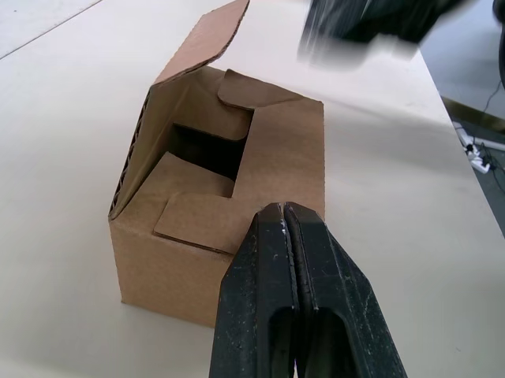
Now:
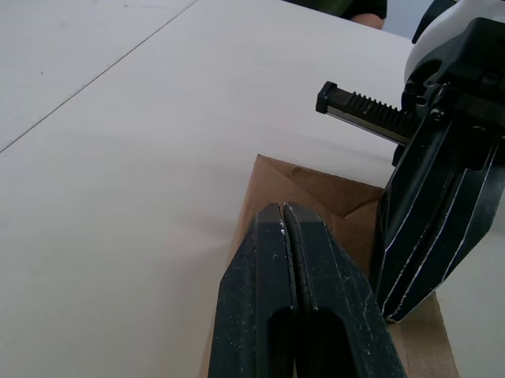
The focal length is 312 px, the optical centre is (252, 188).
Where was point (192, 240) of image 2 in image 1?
hidden
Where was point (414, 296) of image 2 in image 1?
moved
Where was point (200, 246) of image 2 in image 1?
hidden
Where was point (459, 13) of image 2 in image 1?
out of view
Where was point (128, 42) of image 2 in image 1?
out of view
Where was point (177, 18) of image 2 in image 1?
out of view
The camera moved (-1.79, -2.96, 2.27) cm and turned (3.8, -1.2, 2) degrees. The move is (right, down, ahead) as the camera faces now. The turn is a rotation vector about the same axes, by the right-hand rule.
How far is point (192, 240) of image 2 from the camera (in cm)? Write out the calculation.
Same point in image 1: hidden, so can't triangulate
Depth ≈ 17.5 cm
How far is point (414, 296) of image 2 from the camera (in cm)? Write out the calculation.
Same point in image 1: it moved, so can't triangulate
Depth ≈ 8.5 cm
